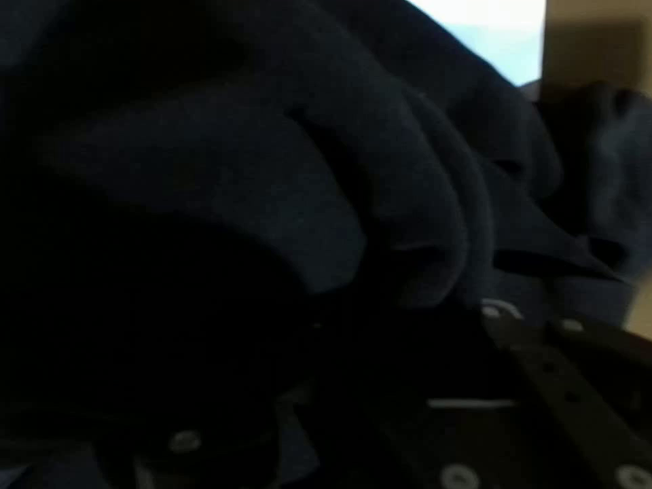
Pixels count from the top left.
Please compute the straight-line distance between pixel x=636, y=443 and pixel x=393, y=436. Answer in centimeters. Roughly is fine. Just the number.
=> 4
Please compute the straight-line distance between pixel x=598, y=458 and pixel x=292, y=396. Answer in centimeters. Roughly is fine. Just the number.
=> 5
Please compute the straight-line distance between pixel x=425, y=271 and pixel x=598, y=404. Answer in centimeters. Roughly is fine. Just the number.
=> 5
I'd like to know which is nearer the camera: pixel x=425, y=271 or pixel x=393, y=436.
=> pixel x=393, y=436
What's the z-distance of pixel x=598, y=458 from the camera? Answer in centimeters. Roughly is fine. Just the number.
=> 7
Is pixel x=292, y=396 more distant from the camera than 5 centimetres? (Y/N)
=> Y.
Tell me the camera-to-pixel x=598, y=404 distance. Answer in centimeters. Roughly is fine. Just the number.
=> 9
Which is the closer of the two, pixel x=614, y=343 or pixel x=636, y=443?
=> pixel x=636, y=443
